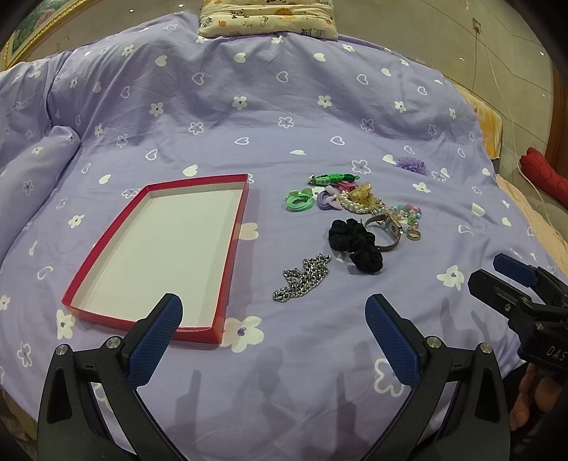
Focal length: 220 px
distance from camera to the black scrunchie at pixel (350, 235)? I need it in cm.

Somewhere near 24.5 centimeters.

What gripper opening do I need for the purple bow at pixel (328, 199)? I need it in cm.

The purple bow at pixel (328, 199): about 3.5 centimeters.

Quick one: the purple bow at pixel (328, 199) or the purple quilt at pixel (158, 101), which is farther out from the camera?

The purple quilt lies farther out.

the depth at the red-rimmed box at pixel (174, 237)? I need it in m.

Roughly 0.290 meters from the viewpoint.

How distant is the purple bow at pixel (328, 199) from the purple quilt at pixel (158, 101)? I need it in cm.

About 53.6 centimeters, straight-line.

